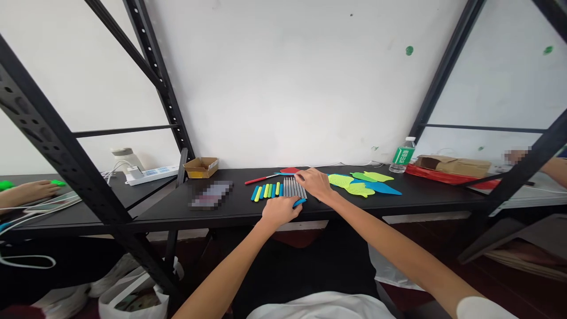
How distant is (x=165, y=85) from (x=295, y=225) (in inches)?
51.30

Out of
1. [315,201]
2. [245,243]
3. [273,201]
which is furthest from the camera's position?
[315,201]

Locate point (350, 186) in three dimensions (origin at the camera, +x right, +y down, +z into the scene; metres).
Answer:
(0.250, 0.135, 0.546)

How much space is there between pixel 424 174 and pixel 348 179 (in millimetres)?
370

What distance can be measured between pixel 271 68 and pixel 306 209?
2.492 ft

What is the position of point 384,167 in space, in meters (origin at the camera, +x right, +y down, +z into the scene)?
(0.543, 0.058, 0.784)

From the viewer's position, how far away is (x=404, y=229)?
1.215m

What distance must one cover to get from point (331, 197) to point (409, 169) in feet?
1.834

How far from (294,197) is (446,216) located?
1.645 metres

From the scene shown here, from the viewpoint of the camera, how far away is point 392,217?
129.7 centimetres

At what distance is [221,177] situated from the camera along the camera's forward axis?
2.129 feet

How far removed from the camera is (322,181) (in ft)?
1.319

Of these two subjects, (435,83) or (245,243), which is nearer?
(245,243)

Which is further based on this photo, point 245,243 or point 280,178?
point 280,178

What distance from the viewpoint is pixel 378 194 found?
19.89 inches

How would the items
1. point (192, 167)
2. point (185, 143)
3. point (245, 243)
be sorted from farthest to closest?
point (185, 143) → point (192, 167) → point (245, 243)

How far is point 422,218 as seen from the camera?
126.6 cm

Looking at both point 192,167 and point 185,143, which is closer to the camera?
point 192,167

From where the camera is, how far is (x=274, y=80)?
0.625m

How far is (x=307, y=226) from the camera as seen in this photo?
110.8cm

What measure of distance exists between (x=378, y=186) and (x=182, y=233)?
4.311 ft

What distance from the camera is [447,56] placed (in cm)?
55.2

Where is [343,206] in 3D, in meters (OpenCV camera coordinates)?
(0.143, 0.154, 0.355)
